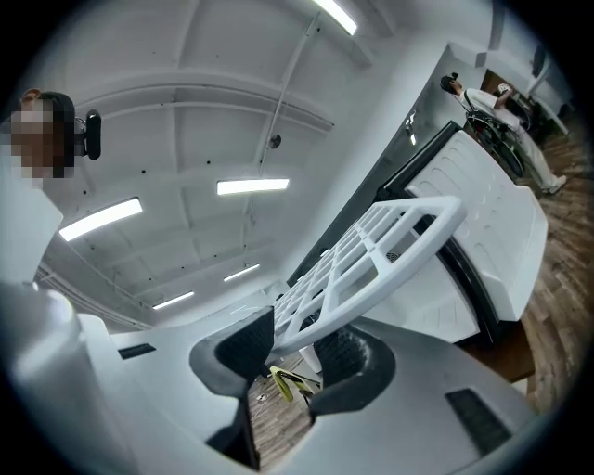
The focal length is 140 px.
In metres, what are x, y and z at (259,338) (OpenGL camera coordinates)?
(-0.024, -0.067, -0.081)

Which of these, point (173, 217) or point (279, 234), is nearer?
point (173, 217)

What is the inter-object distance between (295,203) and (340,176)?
59.02 inches

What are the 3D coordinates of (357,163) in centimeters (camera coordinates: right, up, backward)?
(122.4, 144.6, -241.3)

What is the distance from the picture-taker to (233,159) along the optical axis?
2166mm

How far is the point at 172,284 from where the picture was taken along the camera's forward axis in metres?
3.361

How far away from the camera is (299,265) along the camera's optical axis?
4.754 m

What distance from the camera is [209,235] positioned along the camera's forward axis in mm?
3289

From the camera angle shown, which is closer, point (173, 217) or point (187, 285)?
point (173, 217)

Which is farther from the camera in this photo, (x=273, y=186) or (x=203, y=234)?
(x=203, y=234)

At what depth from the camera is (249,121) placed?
1.780m

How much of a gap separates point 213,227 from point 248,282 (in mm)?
2700

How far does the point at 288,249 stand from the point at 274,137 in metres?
3.699

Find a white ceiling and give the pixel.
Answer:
(185, 93)

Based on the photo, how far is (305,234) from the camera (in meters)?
4.031

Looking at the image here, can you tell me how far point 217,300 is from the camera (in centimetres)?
431.1

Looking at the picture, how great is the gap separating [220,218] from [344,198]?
290.4cm

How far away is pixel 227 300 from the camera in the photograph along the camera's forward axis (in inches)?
174.73
